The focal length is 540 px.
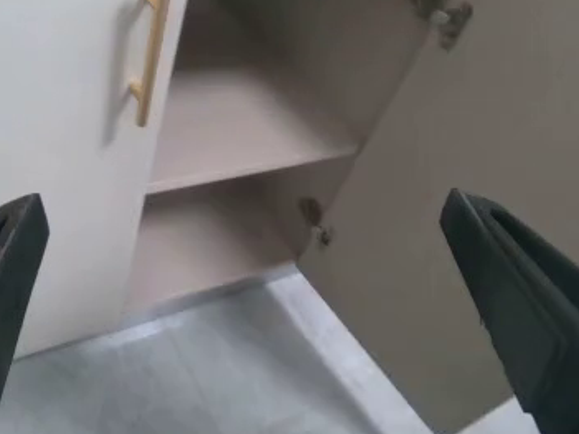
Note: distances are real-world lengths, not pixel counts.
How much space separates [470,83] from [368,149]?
7.25 inches

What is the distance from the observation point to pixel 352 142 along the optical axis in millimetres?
861

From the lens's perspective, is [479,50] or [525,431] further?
[525,431]

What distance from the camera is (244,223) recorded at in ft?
3.404

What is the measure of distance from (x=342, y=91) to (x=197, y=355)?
0.518 metres

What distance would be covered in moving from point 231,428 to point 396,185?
0.485 m

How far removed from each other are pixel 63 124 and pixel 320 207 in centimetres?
56.1

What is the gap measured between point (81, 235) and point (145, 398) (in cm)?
38.2

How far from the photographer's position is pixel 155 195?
98.0 cm

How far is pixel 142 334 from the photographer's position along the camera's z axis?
93.2cm

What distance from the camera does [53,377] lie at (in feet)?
2.703

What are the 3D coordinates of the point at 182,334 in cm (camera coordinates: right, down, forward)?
(-19.8, 21.5, 96.3)

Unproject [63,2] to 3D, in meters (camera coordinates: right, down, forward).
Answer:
(-0.168, -0.160, 0.381)

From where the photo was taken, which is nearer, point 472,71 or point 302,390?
point 472,71

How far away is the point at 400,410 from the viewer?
3.481ft

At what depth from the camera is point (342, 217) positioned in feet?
3.038

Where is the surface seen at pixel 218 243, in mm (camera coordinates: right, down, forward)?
(-134, 49, 988)

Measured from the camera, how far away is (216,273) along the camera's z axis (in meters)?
0.948

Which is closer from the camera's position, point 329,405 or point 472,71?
point 472,71

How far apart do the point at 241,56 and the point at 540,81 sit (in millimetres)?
474

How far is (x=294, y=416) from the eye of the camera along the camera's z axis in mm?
961
